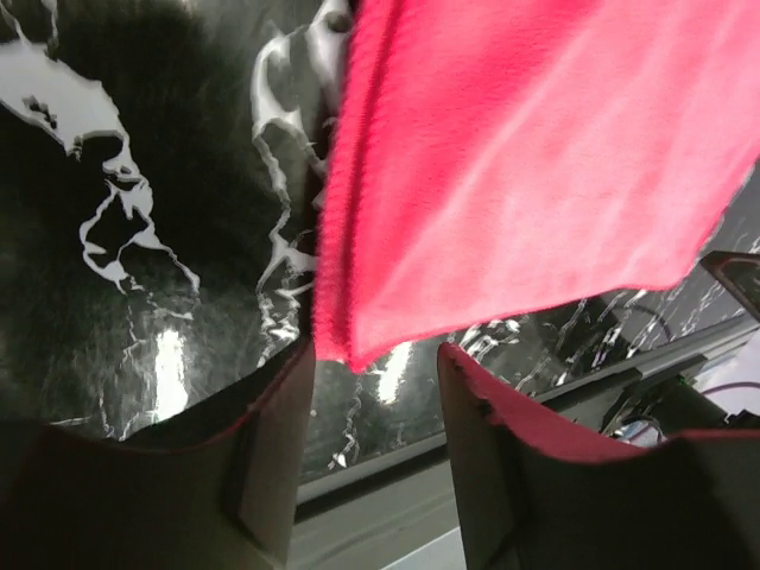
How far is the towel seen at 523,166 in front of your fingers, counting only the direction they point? About 6.1cm
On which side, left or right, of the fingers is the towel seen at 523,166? Right
